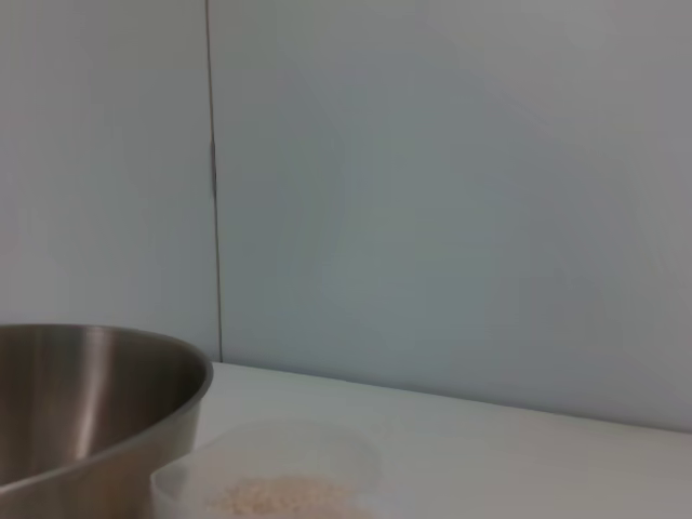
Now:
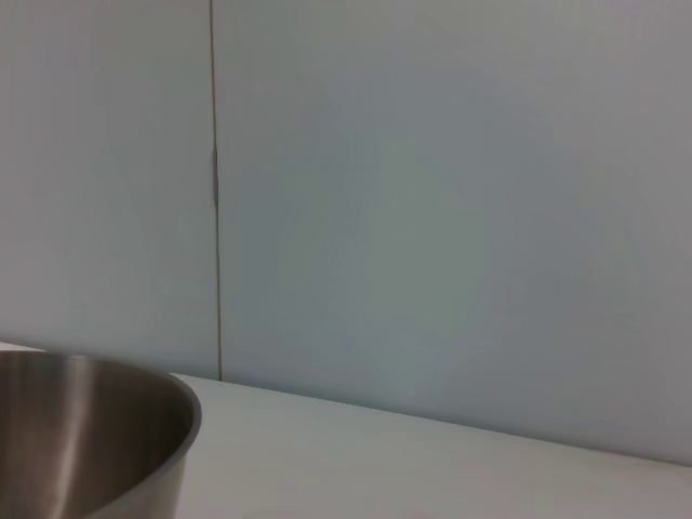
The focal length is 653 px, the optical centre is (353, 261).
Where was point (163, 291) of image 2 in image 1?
[165, 279]
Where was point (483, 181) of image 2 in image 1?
[468, 167]
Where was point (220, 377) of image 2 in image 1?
[221, 360]
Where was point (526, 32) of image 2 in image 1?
[504, 27]
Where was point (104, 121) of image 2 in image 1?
[105, 117]
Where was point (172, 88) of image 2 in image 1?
[170, 84]
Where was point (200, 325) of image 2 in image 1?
[201, 311]
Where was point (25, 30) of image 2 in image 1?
[27, 31]
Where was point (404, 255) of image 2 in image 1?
[395, 239]
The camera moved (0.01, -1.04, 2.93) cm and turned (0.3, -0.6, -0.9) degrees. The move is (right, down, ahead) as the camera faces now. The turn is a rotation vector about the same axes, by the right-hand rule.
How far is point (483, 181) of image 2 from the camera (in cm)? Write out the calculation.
In image 1: (468, 167)
Lens distortion: small
Without the rotation = (468, 167) rotated by (-0.3, 0.6, 0.9) degrees = (476, 172)
Shift in y = 172 - 181 = -9 px, too small to triangulate
Depth by eye ≈ 47.7 cm
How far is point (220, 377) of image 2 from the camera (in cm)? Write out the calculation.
In image 1: (221, 360)
Lens distortion: small
Without the rotation = (221, 360) rotated by (-0.3, 0.6, 0.9) degrees = (226, 361)
Shift in y = 361 - 377 = -16 px
Pixels from centre = 361 - 261 = 100 px
Depth = (focal length · move down - pixels from centre · move ahead) / shift = (653 · (-1.04) - 100 · 2.93) / (-16) = (-679.12 - 293) / (-16) = -972.12 / (-16) = 60.8 cm
